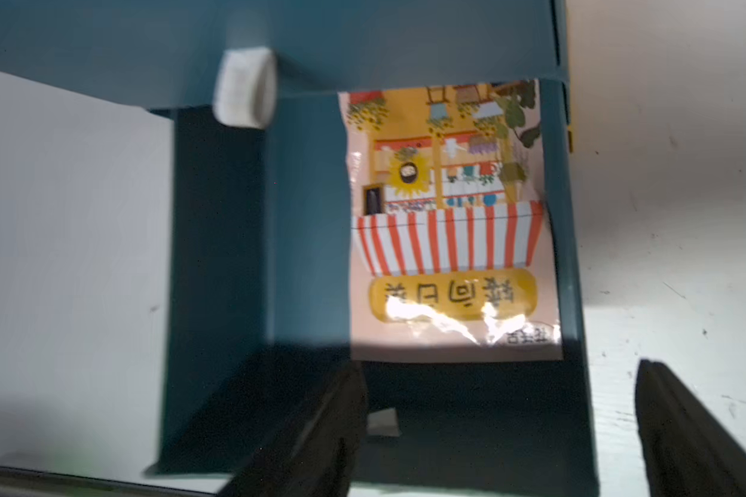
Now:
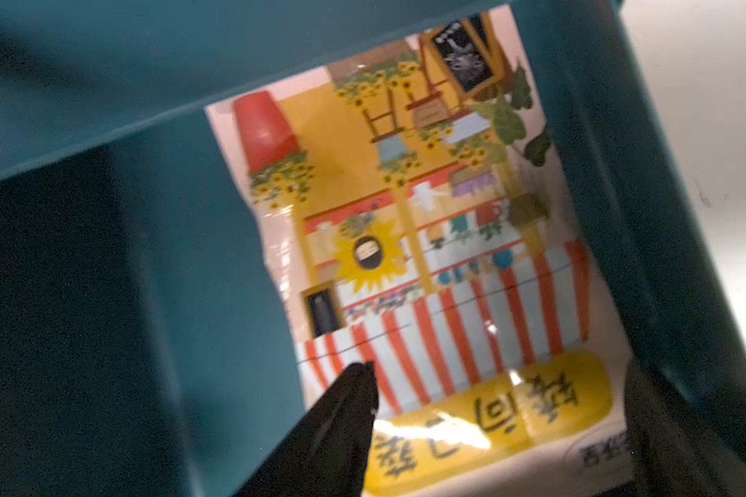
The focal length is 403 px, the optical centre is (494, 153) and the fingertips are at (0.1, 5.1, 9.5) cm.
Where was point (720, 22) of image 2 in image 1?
[707, 11]
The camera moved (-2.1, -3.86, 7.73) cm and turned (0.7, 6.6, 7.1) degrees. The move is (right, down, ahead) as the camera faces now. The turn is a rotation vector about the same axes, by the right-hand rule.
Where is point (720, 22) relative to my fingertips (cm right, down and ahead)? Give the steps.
Match in image 1: (707, 11)
Lens distortion: small
With the camera's turn undone = (707, 11) rotated by (-0.7, -6.6, -7.1) degrees = (633, 2)
Shift in x = 633 - 720 = -87 px
Pixels from centre = 633 - 494 = 139 px
Depth = (focal length · move right - pixels from centre · move ahead) / shift = (403 · (-2.1) - 139 · 7.73) / (-87) = (-846.3 - 1074.47) / (-87) = -1920.77 / (-87) = 22.1 cm
Right of the camera ≈ 12.4 cm
Down from the camera ≈ -6.7 cm
From the fingertips = (right, down, depth) - fingertips = (12.4, -6.7, 22.1) - (0.1, 5.1, 9.5) = (12.3, -11.8, 12.6) cm
Between the fingers? no
